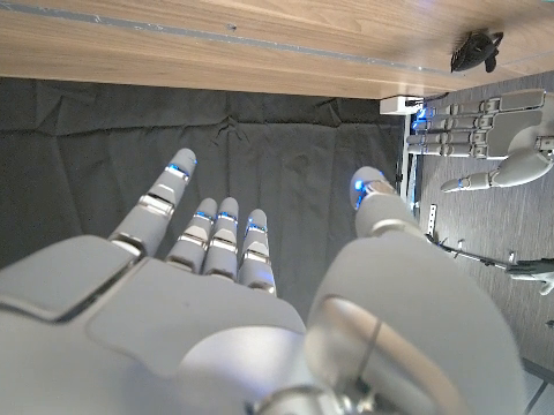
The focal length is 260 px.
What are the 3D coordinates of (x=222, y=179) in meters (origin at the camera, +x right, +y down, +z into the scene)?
(-0.163, -0.076, 0.750)

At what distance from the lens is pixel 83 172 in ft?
1.879

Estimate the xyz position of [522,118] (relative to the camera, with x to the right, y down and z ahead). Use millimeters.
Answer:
(347, -117, 379)

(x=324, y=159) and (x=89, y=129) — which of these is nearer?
(x=89, y=129)

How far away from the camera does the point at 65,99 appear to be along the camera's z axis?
523 mm

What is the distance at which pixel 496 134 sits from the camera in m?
0.404

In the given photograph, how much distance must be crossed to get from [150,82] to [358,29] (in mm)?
390

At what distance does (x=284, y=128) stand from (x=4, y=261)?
762 millimetres

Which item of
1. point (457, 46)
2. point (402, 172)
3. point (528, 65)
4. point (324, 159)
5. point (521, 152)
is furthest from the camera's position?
point (402, 172)

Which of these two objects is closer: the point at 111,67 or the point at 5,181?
the point at 111,67

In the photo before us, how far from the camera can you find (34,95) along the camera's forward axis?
497 mm

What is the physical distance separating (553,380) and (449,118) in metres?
2.107

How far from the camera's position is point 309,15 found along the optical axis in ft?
1.001

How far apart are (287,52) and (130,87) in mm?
390

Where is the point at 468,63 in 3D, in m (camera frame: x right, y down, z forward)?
(0.305, -0.212, 0.427)

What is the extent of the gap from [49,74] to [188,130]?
290mm

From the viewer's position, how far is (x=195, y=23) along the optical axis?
30.1 cm

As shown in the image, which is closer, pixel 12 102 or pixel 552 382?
pixel 12 102

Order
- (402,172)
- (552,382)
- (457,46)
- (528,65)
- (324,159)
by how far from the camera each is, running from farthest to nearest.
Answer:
(552,382) > (402,172) > (324,159) > (528,65) > (457,46)

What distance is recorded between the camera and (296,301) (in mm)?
1001

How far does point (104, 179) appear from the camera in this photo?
59.7 centimetres

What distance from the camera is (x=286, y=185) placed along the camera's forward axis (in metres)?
0.873

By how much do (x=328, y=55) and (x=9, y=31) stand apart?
42.2cm
